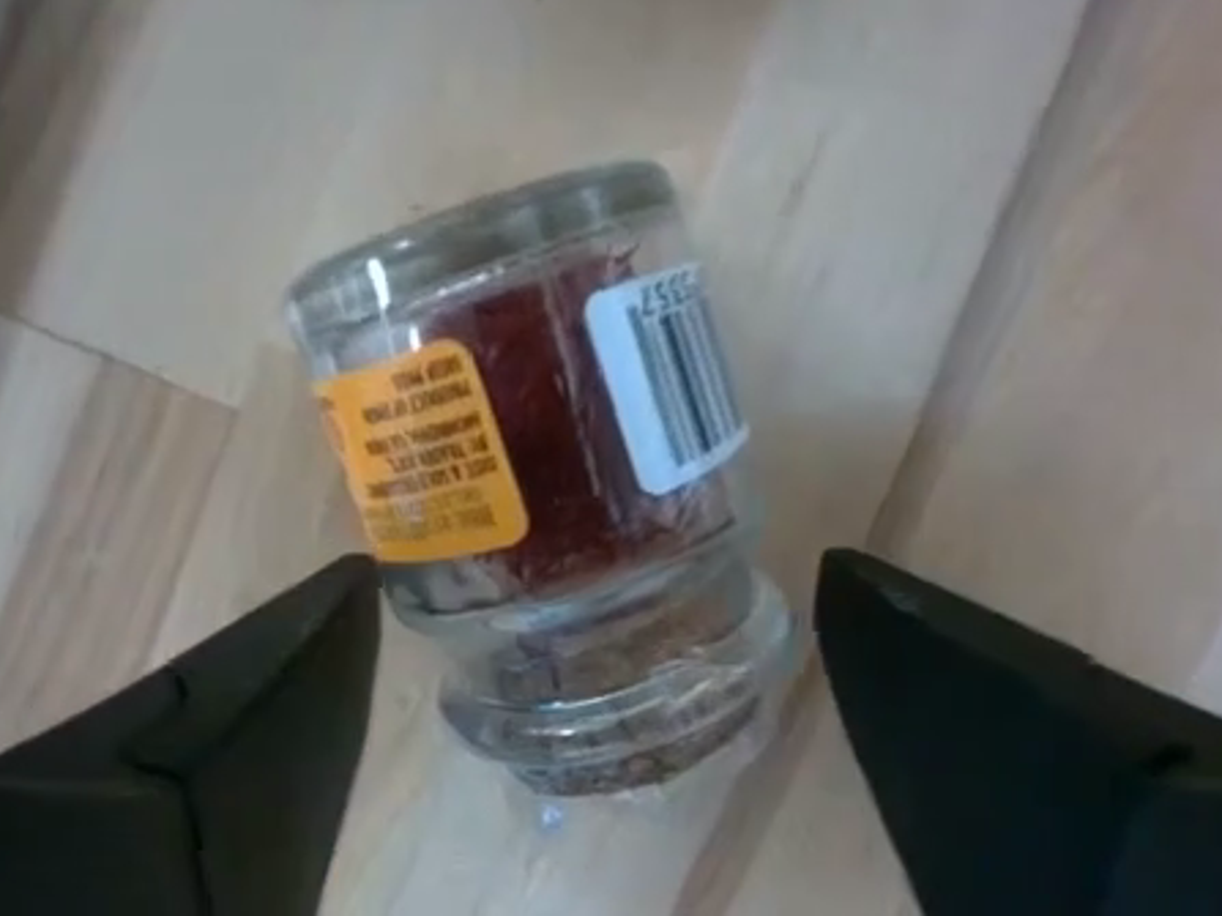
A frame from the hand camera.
Actual length of the jar located at <509, 343>, please. (Unit: mm)
About 55 mm

Find the distance between the jar located at <509, 343> and the camera. (Unit: mm)
About 74 mm

Planning a pinch grasp: is the jar located at <509, 343> narrower than the 25 mm finger gap? True or false?
False

